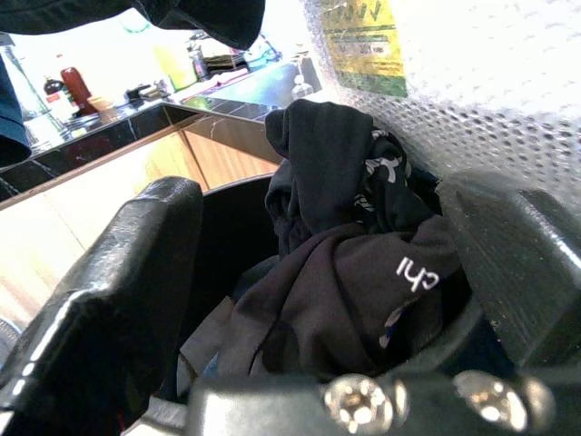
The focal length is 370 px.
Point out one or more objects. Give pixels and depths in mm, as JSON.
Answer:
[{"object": "clothes", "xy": [336, 272], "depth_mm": 173}]

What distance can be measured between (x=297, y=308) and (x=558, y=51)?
0.167m

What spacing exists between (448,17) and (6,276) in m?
1.433

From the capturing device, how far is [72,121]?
1376 mm

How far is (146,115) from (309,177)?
1074mm

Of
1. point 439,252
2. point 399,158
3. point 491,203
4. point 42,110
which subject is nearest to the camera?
point 491,203

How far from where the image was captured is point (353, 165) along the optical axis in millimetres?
256

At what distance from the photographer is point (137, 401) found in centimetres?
6.6

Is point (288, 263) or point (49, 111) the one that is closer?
point (288, 263)

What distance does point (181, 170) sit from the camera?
132.2cm

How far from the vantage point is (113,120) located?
118.4 cm

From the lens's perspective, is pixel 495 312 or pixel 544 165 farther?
pixel 544 165

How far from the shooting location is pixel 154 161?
127.6 centimetres

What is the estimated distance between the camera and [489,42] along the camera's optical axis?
7.35 inches

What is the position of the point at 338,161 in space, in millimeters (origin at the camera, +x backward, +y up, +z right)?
(-261, 35, 34)

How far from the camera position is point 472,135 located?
0.233 m

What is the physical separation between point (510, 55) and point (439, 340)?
14.4 centimetres

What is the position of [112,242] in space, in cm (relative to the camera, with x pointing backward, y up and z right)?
(-6.2, -0.6, -3.0)
